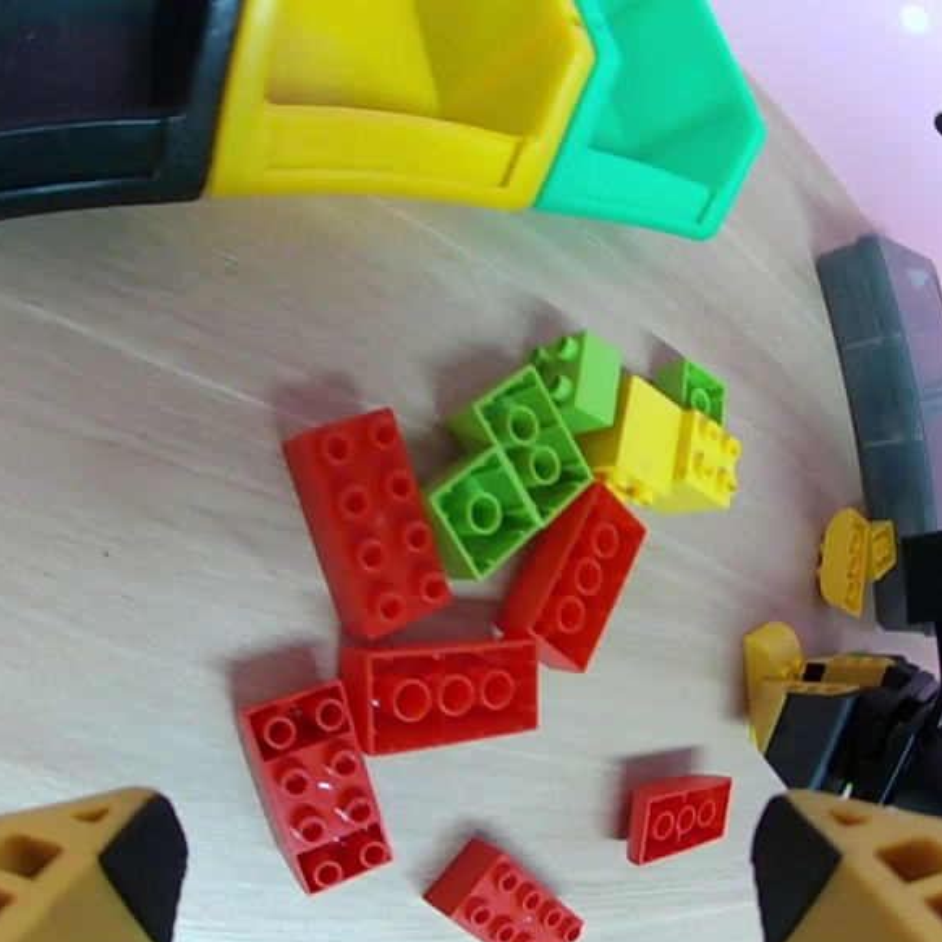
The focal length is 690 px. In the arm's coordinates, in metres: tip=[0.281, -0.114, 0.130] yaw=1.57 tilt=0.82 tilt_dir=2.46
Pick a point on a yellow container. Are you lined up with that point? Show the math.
Yellow container: pixel (442, 101)
Where the gripper would land if lowered straight down: (258, 717)
Error right in the image ≈ 0.057 m
Error up in the image ≈ 0.225 m
Image right, in the arm's axes = (cos(yaw), sin(yaw)) = (cos(1.57), sin(1.57)) = (0.001, 1.000)
Image up, in the arm's axes = (-sin(yaw), cos(yaw)) = (-1.000, 0.001)
Move = error right · image right + error up · image up = 0.057 · (0.001, 1.000) + 0.225 · (-1.000, 0.001) = (-0.225, 0.057) m
New position = tip + move = (0.281, -0.114) + (-0.225, 0.057) = (0.056, -0.057) m
Distance to move = √((-0.225)² + 0.057²) = 0.232 m
Lined up (within 0.02 m)? 0.232 ≥ 0.02, so no
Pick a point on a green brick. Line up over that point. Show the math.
Green brick: pixel (581, 366)
Where the gripper would land if lowered straight down: (258, 717)
Error right in the image ≈ 0.108 m
Error up in the image ≈ 0.115 m
Image right, in the arm's axes = (cos(yaw), sin(yaw)) = (cos(1.57), sin(1.57)) = (0.001, 1.000)
Image up, in the arm's axes = (-sin(yaw), cos(yaw)) = (-1.000, 0.001)
Move = error right · image right + error up · image up = 0.108 · (0.001, 1.000) + 0.115 · (-1.000, 0.001) = (-0.115, 0.108) m
New position = tip + move = (0.281, -0.114) + (-0.115, 0.108) = (0.166, -0.006) m
Distance to move = √((-0.115)² + 0.108²) = 0.158 m
Lined up to begin with (within 0.02 m)? 0.158 ≥ 0.02, so no
